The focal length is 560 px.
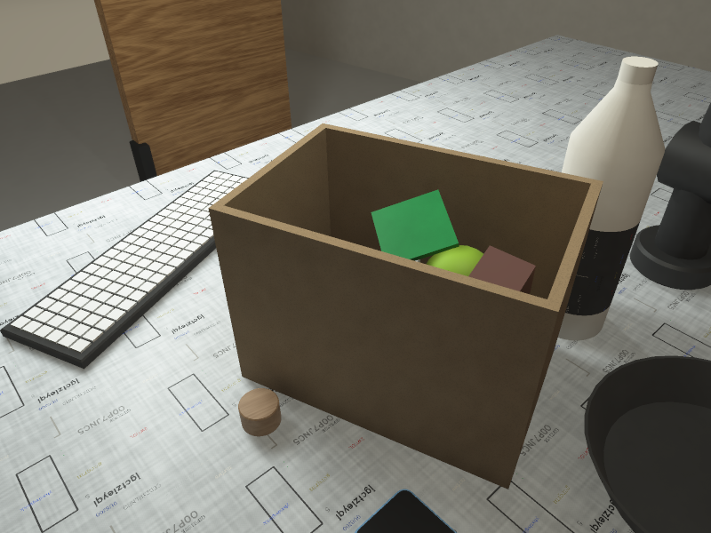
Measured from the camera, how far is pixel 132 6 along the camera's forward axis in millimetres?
2192

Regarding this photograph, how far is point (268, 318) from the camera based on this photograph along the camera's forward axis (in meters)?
0.543

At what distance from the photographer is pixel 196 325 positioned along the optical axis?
694 millimetres

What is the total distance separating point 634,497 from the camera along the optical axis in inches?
19.94

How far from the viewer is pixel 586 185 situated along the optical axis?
52.3cm

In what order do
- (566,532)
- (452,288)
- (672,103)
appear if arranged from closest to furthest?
(452,288)
(566,532)
(672,103)

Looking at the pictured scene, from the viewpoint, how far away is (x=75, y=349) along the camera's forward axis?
2.104 ft

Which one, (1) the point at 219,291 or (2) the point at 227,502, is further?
(1) the point at 219,291

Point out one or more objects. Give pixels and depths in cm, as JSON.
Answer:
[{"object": "bottle", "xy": [627, 178], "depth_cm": 53.4}, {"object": "keyboard", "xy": [123, 278], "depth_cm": 74.2}, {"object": "tile", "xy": [415, 227], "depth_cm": 54.2}, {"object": "cylinder", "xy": [259, 411], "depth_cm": 55.7}]

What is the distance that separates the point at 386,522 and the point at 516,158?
0.739m

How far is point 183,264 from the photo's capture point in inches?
30.31

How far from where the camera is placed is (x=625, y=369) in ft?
1.886

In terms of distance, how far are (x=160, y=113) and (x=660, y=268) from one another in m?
2.239

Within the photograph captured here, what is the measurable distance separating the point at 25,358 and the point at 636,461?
66.4 cm

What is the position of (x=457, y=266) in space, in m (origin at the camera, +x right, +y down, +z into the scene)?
(0.091, 0.000, 0.506)

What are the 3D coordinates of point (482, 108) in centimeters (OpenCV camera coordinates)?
(27.3, -34.0, 121.7)

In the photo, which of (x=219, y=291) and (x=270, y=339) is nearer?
(x=270, y=339)

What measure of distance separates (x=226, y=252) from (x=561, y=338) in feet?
1.328
